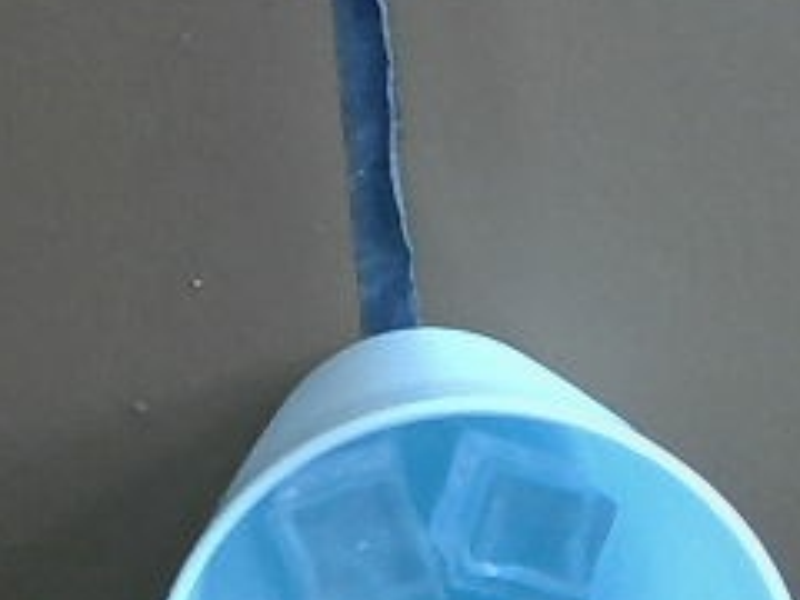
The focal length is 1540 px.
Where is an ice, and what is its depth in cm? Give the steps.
Location: (355, 538)
Endpoints: (286, 568), (422, 523)
Size in pixels = sqrt((422 - 286)^2 + (568 - 523)^2) = 143 px
Real size: about 2.3 cm
Distance = focal length * real size / size in pixels = 1540 * 2.3 / 143 = 24.8 cm
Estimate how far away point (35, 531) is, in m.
0.262
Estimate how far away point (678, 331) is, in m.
0.256
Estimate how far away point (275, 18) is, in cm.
25.4
